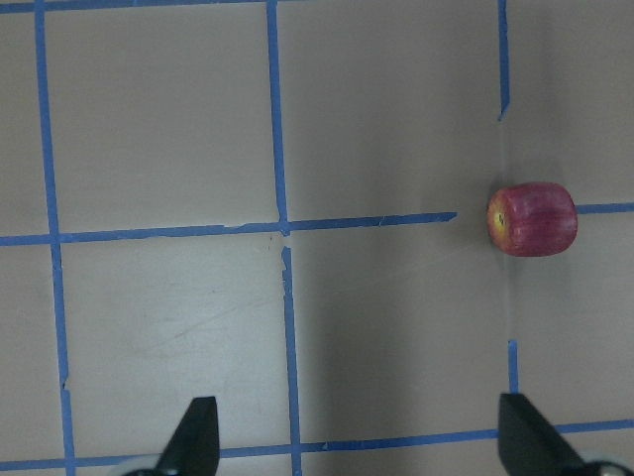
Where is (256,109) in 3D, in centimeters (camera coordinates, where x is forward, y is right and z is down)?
(48.0, -6.6, -13.6)

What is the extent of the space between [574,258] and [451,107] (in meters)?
0.210

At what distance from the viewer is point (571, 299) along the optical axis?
1.635 feet

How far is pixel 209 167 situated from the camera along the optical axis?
480mm

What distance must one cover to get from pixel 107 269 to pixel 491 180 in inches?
16.40

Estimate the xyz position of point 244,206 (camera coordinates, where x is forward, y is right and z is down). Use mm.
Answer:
(483, -79, -35)

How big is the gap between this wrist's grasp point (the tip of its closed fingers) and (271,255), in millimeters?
334

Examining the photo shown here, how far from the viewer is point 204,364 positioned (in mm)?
488

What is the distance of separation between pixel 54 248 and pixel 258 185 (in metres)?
0.221

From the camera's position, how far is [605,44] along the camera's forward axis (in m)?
0.488

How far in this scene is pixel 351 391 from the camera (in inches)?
19.45

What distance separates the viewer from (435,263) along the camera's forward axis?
0.492 metres

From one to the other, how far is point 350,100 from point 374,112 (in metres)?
0.029

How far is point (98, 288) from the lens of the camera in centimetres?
48.1

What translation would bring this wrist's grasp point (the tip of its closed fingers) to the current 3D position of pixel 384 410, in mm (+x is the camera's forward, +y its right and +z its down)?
(336, 58, 126)

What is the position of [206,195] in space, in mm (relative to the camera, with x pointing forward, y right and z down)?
(481, -119, -46)

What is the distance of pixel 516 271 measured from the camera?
1.625 feet

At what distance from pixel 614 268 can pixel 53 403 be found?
619mm

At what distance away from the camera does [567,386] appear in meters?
0.501

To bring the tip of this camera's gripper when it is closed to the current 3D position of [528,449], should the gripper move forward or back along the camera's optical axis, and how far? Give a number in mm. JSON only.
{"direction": "back", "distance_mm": 37}

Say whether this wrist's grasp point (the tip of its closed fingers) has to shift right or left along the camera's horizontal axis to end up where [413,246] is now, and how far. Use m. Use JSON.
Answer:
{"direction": "right", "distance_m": 0.088}

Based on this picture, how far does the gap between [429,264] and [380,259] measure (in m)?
0.052
